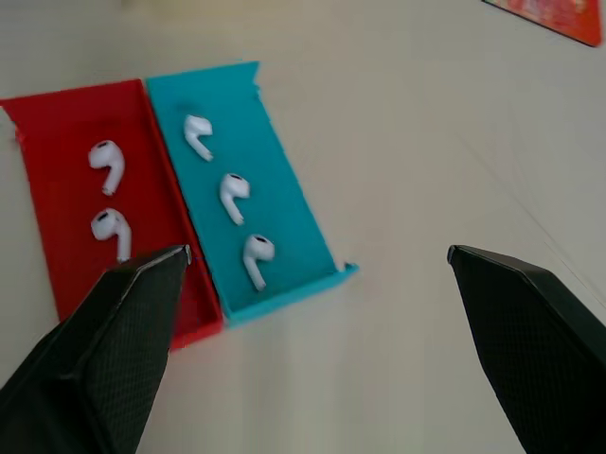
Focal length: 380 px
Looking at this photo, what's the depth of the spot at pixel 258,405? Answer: approximately 0.201 m
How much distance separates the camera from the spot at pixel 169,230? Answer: approximately 0.226 m
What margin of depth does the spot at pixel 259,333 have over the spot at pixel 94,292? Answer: approximately 0.150 m
